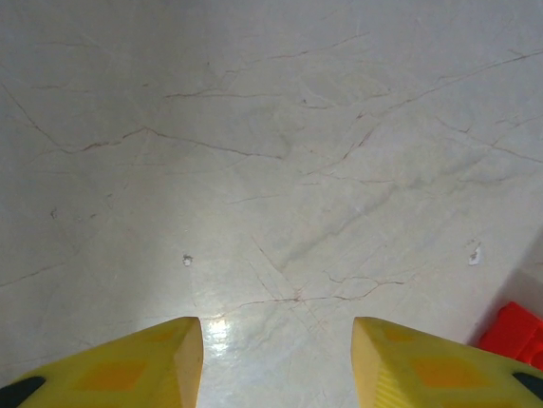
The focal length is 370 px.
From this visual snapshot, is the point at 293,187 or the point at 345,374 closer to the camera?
the point at 293,187

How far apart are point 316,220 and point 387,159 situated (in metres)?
0.042

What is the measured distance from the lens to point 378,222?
17.2 centimetres

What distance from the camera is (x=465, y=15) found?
0.507ft

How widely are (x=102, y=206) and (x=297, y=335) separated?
0.356ft

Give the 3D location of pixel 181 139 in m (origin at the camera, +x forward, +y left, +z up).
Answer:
(0.158, 0.038, 0.028)

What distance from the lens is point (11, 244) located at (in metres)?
0.163

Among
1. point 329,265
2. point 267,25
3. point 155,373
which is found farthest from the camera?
point 329,265

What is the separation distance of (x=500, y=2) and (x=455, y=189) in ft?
0.268

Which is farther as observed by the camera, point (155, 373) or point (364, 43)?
point (364, 43)

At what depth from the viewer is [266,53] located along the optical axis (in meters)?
0.153

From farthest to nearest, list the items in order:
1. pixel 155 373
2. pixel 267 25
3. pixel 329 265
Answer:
pixel 329 265, pixel 267 25, pixel 155 373

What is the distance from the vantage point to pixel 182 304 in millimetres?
175

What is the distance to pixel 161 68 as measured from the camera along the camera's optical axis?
0.497 feet

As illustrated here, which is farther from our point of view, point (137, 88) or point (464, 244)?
point (464, 244)

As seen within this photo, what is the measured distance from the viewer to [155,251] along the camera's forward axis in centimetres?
16.8

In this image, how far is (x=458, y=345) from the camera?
73 mm

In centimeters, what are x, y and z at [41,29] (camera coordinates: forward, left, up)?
(14.6, 9.1, 6.9)

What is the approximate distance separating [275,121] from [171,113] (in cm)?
4.4

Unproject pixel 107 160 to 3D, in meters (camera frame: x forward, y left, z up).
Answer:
(0.158, 0.070, 0.019)

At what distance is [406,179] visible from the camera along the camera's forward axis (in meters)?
0.168

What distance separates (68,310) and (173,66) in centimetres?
12.0

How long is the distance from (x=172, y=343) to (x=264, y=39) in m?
0.124
